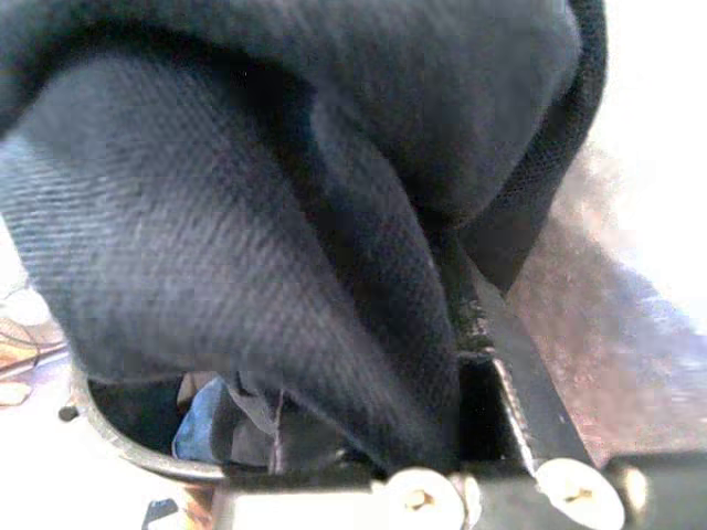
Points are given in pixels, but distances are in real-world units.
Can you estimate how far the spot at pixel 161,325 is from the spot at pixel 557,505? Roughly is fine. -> roughly 0.06 metres
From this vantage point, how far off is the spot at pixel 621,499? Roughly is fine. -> roughly 0.06 metres
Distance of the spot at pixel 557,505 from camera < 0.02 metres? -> no
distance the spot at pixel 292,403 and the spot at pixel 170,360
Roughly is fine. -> roughly 0.02 metres
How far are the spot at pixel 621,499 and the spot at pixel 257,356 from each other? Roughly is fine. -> roughly 0.05 metres
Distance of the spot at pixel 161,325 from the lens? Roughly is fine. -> roughly 0.05 metres
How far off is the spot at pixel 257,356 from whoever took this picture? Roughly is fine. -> roughly 0.06 metres
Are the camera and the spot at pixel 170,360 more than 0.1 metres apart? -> no
